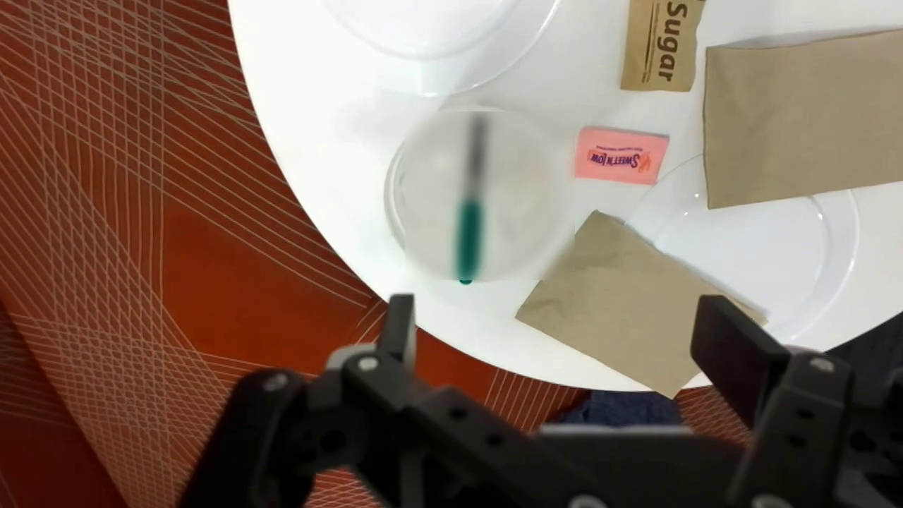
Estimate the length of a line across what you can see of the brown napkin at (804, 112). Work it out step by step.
Physical span ≈ 10.5 cm
Endpoints: (798, 45), (812, 193)
Span in the image = √((812 - 798)² + (193 - 45)²) = 149 px
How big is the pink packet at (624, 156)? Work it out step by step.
Physical span ≈ 6.2 cm
Endpoints: (576, 151), (662, 160)
Span in the image = √((662 - 576)² + (160 - 151)²) = 86 px
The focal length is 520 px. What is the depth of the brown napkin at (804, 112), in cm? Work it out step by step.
Depth = focal length × physical span / span in the image = 520 × 10.5 / 149 = 36.6 cm
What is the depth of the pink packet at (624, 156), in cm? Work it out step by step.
Depth = focal length × physical span / span in the image = 520 × 6.2 / 86 = 37.5 cm
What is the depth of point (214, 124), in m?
0.612
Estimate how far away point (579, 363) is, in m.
0.435
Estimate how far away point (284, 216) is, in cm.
65.6
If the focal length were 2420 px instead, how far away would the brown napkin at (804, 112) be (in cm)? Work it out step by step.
Depth = focal length × physical span / span in the image = 2420 × 10.5 / 149 = 170.5 cm
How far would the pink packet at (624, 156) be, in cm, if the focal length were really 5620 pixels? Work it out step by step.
Depth = focal length × physical span / span in the image = 5620 × 6.2 / 86 = 405.2 cm
